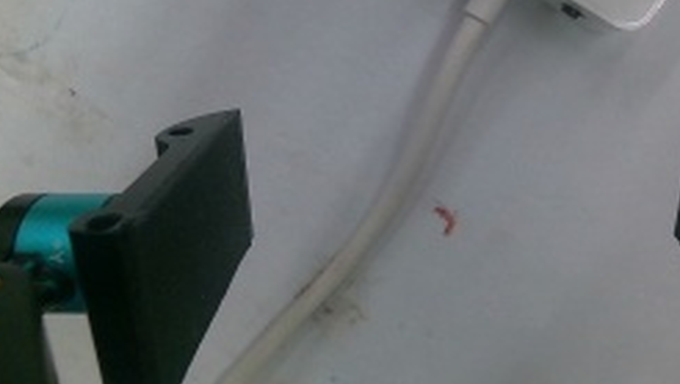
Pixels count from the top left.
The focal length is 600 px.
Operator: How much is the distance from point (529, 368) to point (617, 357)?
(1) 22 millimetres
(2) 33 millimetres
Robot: 2
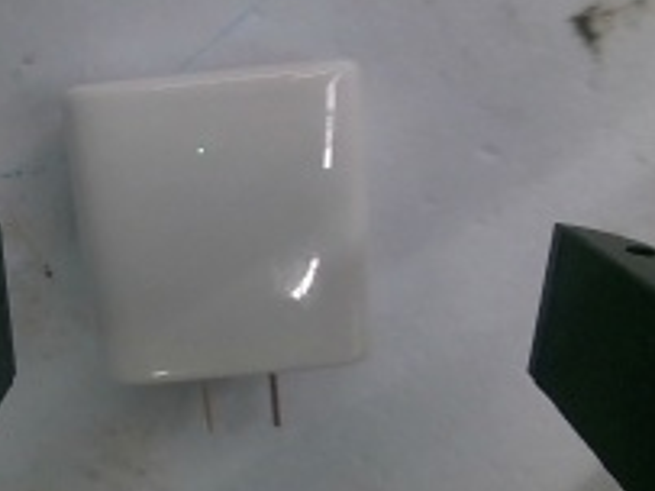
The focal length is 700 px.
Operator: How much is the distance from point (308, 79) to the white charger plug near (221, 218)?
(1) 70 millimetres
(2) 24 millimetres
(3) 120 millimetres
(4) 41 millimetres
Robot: 2
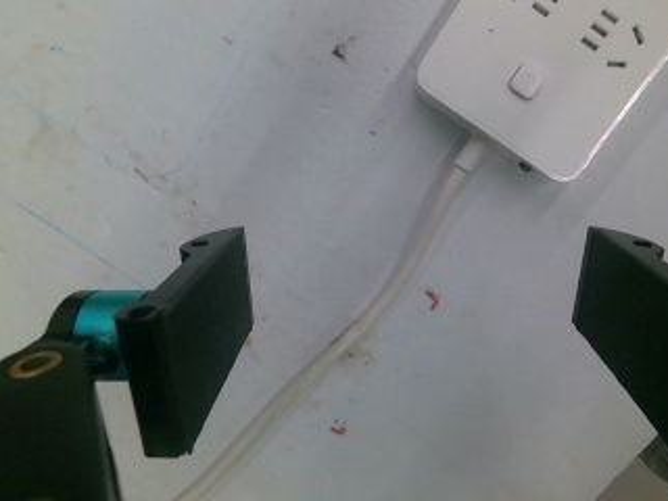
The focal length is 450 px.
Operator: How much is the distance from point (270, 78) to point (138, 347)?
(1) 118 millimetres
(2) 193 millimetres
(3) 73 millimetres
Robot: 2
